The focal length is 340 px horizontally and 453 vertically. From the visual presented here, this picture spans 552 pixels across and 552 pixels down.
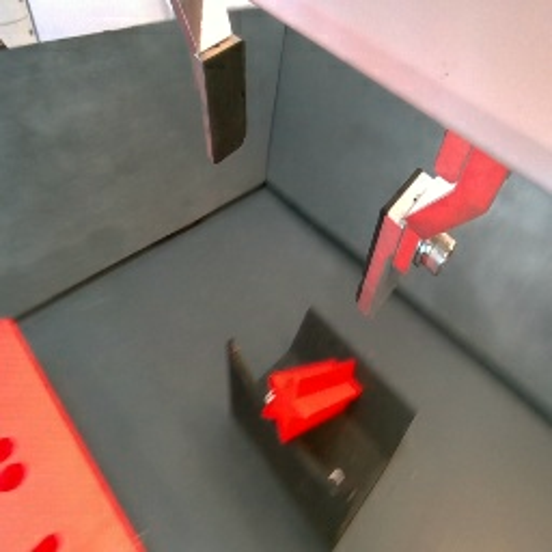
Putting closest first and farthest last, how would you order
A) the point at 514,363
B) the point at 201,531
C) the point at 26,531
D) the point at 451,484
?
the point at 26,531
the point at 201,531
the point at 451,484
the point at 514,363

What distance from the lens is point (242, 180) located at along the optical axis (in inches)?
19.88

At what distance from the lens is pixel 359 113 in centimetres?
46.6

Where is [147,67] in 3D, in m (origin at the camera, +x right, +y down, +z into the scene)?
(-0.160, -0.208, 0.441)

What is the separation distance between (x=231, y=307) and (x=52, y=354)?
0.605ft

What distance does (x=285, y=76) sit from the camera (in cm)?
54.2

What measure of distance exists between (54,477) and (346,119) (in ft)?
1.460

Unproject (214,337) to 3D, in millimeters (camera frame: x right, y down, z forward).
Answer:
(-58, 47, 359)

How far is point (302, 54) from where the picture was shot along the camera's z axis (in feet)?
1.746

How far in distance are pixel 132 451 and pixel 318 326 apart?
186 mm

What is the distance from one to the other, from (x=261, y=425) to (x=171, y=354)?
5.02 inches

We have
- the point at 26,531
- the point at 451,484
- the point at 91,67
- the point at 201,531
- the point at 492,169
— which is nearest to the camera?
the point at 492,169

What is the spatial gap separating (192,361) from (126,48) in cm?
31.6

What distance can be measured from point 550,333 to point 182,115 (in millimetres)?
465

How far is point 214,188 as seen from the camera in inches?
18.87

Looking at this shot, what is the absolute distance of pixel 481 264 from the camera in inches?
14.26

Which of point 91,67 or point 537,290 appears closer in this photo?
point 537,290

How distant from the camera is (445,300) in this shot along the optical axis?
1.228 ft

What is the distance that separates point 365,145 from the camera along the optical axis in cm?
45.4

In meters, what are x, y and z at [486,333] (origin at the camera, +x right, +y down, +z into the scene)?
(0.227, 0.043, 0.350)

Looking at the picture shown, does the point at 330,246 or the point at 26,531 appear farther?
the point at 330,246

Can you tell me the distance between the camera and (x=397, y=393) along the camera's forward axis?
28.6cm

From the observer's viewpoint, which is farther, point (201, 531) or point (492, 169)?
point (201, 531)
